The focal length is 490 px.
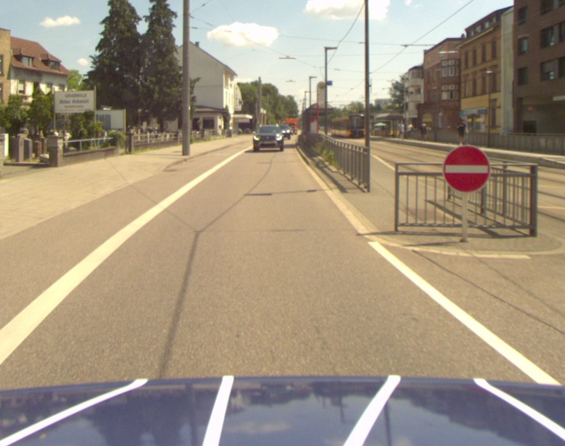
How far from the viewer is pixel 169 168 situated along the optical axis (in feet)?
60.0

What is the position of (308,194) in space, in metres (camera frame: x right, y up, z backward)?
(0.50, 0.69, -11.44)

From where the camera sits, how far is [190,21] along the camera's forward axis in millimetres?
22694

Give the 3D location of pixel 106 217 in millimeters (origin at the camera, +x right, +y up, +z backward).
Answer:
(-3293, 89, -8845)

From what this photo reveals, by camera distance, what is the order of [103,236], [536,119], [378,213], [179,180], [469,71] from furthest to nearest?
[469,71] > [536,119] > [179,180] > [378,213] > [103,236]

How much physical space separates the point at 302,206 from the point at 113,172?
8.55 metres

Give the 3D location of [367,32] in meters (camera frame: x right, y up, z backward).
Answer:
(1.89, 4.36, -10.91)

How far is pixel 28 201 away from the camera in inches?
400

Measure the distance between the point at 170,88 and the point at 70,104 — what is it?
85.2 ft

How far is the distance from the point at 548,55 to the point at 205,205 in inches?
1716

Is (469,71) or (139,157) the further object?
(469,71)

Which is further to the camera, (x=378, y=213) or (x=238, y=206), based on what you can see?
(x=238, y=206)

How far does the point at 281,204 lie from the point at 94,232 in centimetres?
384

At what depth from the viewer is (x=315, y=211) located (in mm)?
9305

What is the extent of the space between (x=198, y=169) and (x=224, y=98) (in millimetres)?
52111

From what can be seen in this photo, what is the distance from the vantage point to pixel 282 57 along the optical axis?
46.7 m

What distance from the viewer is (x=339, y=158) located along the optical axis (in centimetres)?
1553

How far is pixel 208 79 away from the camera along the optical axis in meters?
67.5

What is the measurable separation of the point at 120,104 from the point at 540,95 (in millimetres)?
39796

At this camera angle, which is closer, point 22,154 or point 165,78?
point 22,154

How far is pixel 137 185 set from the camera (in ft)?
44.8

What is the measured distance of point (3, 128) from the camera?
21.6 metres

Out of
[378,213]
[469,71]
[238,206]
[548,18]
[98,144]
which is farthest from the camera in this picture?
[469,71]
